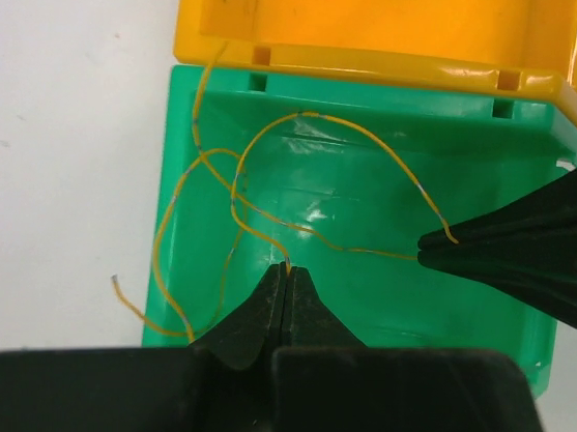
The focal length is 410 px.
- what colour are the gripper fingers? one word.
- black
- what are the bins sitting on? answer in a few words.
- a plain white surface
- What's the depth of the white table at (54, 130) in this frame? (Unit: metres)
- 0.249 meters
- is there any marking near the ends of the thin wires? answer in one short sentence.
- yes, at least one wire has a darker tip at its end.
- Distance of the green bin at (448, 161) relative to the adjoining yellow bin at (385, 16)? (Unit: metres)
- 0.085 meters
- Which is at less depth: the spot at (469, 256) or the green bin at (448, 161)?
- the spot at (469, 256)
